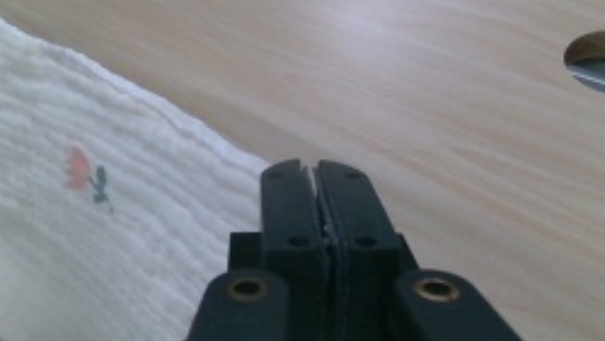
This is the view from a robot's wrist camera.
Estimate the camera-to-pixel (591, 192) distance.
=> 0.223 m
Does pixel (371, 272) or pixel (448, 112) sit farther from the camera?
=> pixel (448, 112)
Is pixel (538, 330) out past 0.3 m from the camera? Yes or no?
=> no
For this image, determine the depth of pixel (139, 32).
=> 0.341 m
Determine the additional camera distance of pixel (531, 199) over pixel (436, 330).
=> 0.162 m
